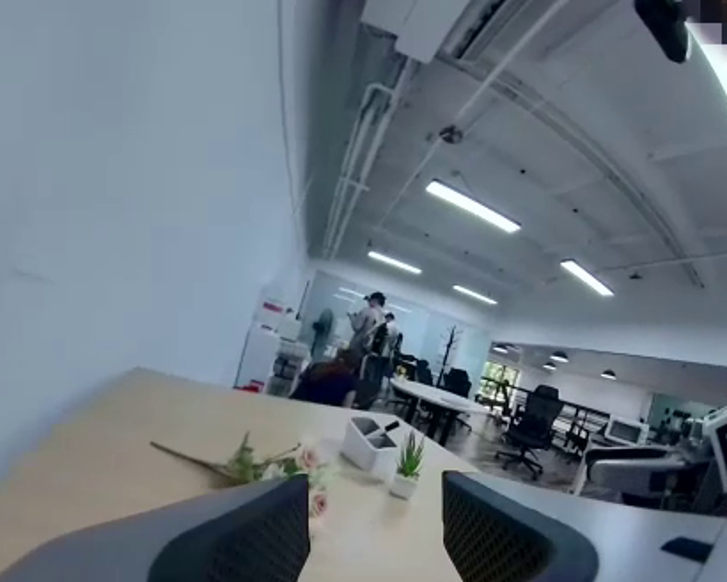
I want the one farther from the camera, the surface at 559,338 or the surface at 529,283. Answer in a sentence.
In this photo, of the surface at 559,338 and the surface at 529,283, the more distant one is the surface at 529,283.
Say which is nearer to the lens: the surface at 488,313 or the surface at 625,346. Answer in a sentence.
Between the surface at 488,313 and the surface at 625,346, the one more in the foreground is the surface at 625,346.
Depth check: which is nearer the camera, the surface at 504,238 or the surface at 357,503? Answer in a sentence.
Between the surface at 504,238 and the surface at 357,503, the one that comes first in depth is the surface at 357,503.
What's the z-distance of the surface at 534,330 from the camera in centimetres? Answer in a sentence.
The surface at 534,330 appears at a camera distance of 466 centimeters.
